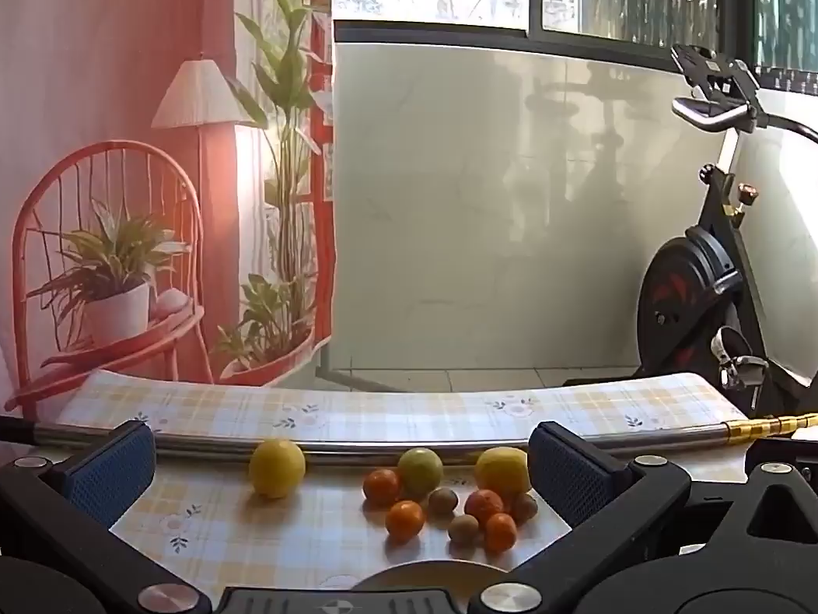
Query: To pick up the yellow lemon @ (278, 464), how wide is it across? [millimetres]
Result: approximately 56 mm
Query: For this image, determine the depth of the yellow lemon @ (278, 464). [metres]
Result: approximately 0.550 m
